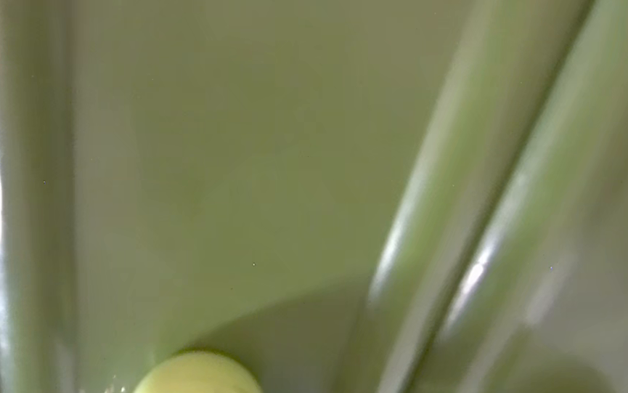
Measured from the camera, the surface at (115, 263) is 3.0 in away.
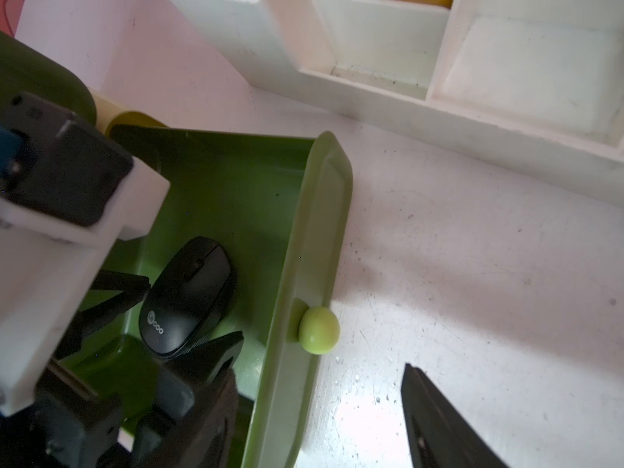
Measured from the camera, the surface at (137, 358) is 9.5 in away.
